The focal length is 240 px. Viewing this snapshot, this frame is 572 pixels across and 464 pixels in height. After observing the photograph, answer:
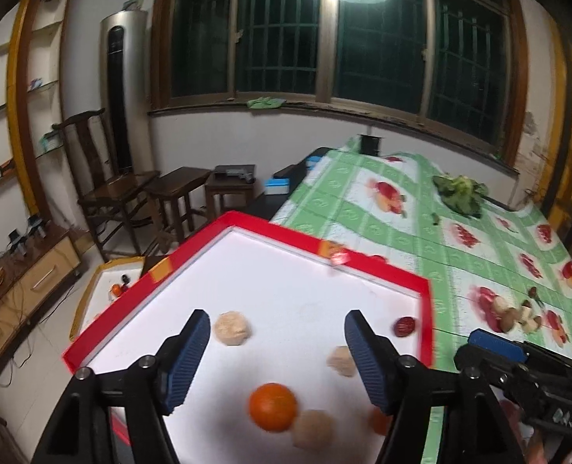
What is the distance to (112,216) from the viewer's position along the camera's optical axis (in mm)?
1200

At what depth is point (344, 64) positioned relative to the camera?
4.041 ft

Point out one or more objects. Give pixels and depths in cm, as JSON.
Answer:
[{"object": "dark red date", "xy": [404, 326], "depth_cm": 19.4}, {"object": "orange", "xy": [273, 406], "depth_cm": 11.4}, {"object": "red-rimmed tray", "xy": [425, 298], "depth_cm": 22.1}, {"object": "table", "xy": [436, 236], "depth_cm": 37.6}]

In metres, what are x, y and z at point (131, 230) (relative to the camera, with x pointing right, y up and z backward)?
(-0.894, 0.026, -1.194)

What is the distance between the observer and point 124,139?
127.9 cm

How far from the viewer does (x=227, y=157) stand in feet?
5.224

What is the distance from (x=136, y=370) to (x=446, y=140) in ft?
5.111

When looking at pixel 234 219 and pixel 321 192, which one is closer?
pixel 234 219

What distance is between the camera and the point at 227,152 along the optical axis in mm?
1573

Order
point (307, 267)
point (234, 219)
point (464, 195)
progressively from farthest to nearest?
point (464, 195) > point (234, 219) > point (307, 267)

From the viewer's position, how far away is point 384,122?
1.198 m

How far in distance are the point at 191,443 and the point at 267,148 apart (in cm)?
154.0

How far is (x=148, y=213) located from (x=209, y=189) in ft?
1.949

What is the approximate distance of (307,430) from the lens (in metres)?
0.105

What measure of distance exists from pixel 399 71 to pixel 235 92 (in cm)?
109.7

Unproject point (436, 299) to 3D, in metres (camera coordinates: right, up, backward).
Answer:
(0.189, -0.080, -0.249)

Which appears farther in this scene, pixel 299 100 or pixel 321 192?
pixel 299 100

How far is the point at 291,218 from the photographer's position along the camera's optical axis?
34.9 cm
